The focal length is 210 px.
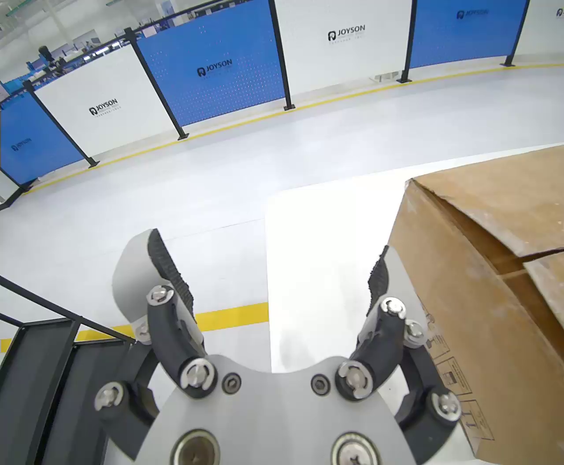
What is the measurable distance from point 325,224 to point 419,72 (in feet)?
11.411

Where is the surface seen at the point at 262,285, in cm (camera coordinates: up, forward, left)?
(-25.2, 113.2, 6.2)

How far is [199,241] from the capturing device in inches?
57.15

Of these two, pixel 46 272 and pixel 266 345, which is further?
pixel 46 272

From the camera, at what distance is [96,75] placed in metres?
2.142

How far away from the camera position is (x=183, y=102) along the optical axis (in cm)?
248.7

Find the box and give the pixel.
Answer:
(485, 263)

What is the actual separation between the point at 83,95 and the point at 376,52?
344.2 centimetres

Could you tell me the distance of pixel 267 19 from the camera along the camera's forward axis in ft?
6.538

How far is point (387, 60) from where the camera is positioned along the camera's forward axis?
2.361m

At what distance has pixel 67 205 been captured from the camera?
88.19 inches

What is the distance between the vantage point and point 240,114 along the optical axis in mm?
2740

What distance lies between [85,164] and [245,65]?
266.3cm

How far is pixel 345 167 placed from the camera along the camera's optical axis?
63.99 inches

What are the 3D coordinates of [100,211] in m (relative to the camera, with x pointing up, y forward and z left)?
(0.264, 1.994, 1.698)

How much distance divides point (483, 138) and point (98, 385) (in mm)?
2953

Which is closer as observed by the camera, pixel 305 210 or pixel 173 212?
pixel 305 210

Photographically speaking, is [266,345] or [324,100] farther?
[324,100]
